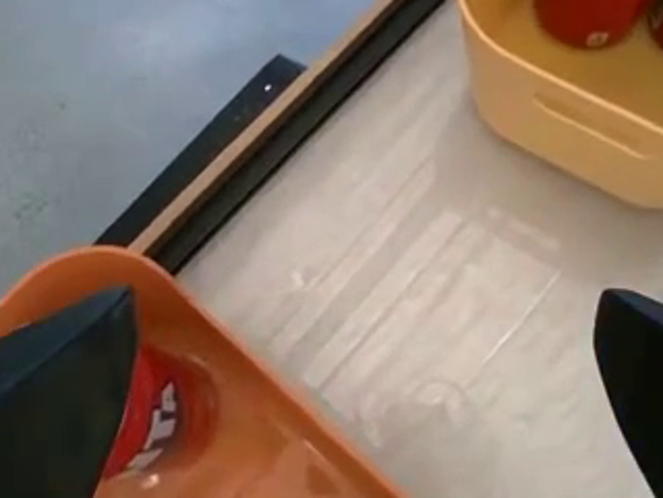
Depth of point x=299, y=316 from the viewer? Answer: 401 millimetres
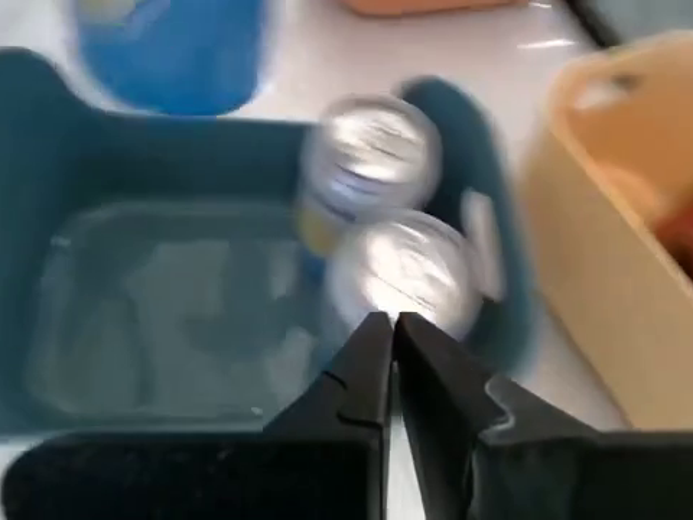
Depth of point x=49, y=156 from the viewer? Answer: 266 millimetres
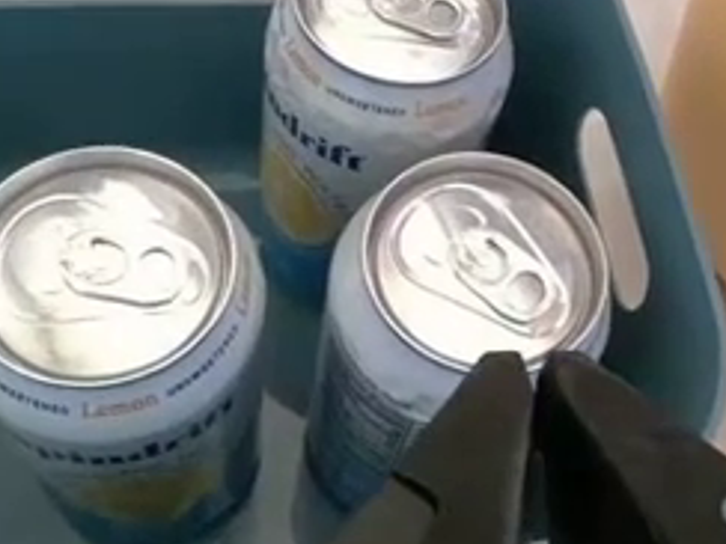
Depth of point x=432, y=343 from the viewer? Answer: 195 millimetres
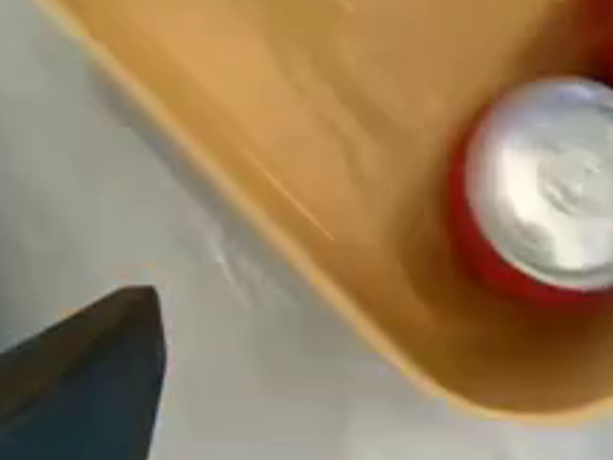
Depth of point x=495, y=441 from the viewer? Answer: 350 millimetres
